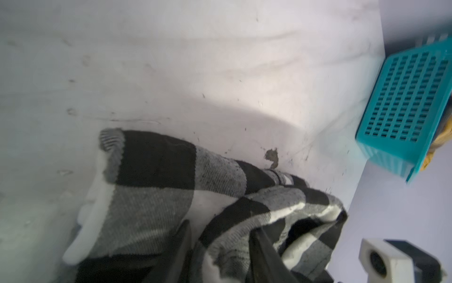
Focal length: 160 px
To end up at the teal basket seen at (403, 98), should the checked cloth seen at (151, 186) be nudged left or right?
right
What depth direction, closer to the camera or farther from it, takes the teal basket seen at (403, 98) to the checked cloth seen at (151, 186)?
closer
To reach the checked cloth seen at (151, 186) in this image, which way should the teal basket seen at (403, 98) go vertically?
down
